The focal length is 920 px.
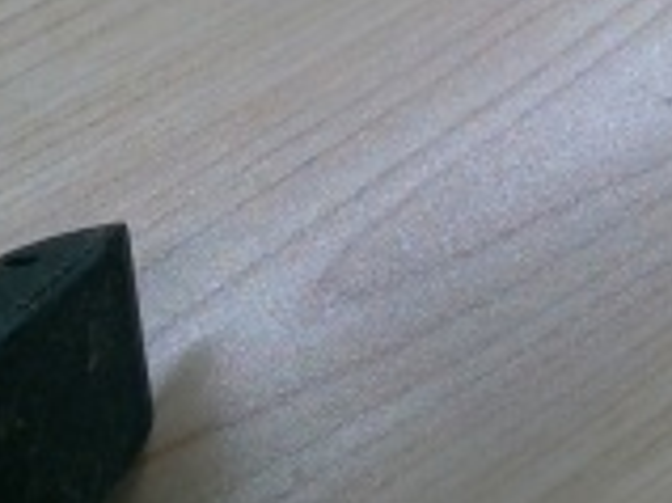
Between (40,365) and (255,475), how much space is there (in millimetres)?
32

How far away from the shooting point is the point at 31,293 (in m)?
0.078

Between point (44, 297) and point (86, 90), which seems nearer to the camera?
point (44, 297)

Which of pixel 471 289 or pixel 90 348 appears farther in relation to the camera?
pixel 471 289

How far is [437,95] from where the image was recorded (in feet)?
0.385

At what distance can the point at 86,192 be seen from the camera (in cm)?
11.8

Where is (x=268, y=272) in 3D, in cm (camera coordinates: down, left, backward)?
(0.2, 0.7, -11.1)

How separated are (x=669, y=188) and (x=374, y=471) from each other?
49 mm

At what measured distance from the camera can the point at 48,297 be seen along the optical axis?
3.06 inches

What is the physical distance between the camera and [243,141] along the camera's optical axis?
0.118 metres

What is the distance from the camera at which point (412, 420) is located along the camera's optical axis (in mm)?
101

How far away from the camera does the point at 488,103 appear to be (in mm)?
116

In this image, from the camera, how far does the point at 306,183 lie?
0.115 meters

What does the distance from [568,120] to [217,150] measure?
0.044m

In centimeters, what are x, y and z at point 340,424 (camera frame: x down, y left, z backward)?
(1.9, -0.1, -10.2)

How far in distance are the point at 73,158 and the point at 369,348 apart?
4.6 centimetres

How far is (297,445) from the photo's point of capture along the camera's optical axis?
10.2 centimetres

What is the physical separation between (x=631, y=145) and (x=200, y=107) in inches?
2.17

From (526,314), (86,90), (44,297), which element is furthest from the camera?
(86,90)

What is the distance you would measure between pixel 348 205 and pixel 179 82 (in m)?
0.029

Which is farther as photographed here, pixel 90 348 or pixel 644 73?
pixel 644 73

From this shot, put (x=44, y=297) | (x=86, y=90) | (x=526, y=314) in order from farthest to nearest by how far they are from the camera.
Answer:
(x=86, y=90) > (x=526, y=314) > (x=44, y=297)

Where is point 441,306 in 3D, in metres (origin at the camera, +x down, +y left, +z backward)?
(0.006, -0.012, -0.106)
